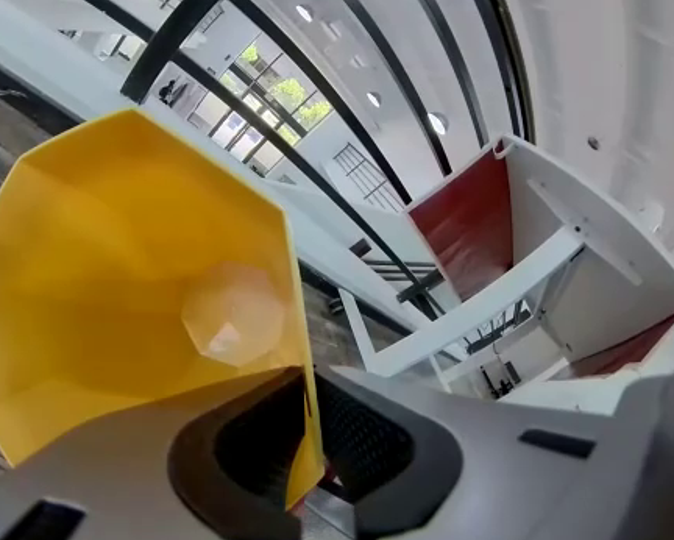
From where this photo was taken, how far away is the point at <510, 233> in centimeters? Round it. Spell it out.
ninety-three centimetres
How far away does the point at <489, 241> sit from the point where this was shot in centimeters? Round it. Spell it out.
ninety-one centimetres
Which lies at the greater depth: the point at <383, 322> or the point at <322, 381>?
the point at <383, 322>
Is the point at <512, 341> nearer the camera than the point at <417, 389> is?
no
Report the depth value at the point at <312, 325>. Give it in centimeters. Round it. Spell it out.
sixty-six centimetres
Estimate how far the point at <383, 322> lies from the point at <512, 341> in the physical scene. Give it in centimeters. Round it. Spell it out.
seventy-nine centimetres
